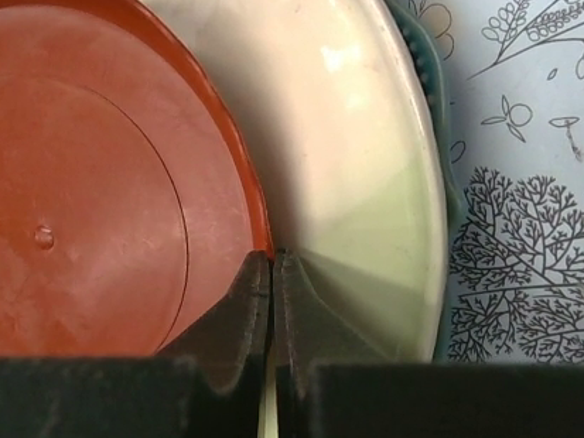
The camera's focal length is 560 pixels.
If I'm looking through this camera, how far away is the point at (x=60, y=119)? I need it in centimetres. Tell me briefly.
Answer: It's 17.4 cm away.
Find the distance between the point at (x=563, y=3) and the point at (x=208, y=2). I need it in centimetres. Tell me briefly.
Answer: ~9.6 cm
Please report the distance between the lens and the point at (x=65, y=81). I need it in centimetres. Tell me briefly.
Answer: The camera is 16.9 cm from the point at (x=65, y=81).
I'm wondering how far the point at (x=434, y=44) is from the point at (x=176, y=349). I need it in centimetres. Tell me briefly.
Answer: 10.9 cm or so.
